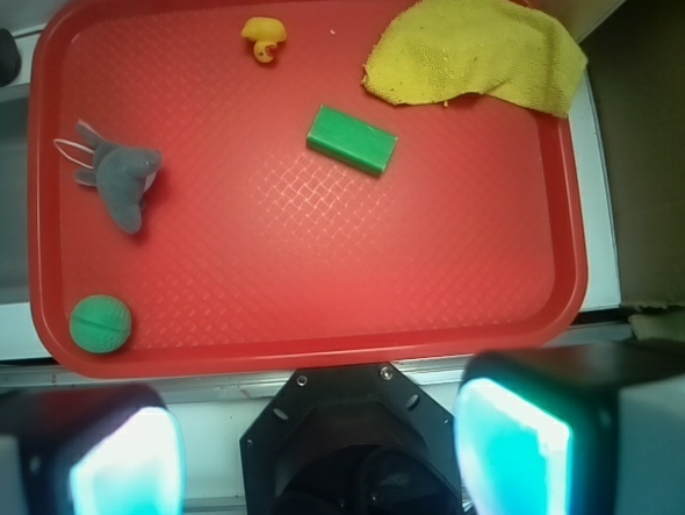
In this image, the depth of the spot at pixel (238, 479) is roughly 26 centimetres.
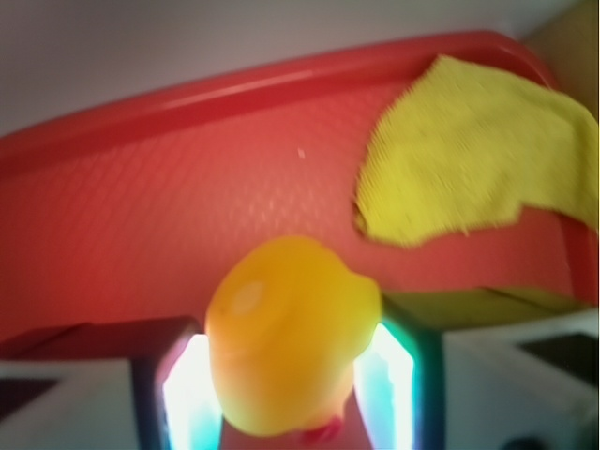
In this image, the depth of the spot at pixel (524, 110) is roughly 16 centimetres.
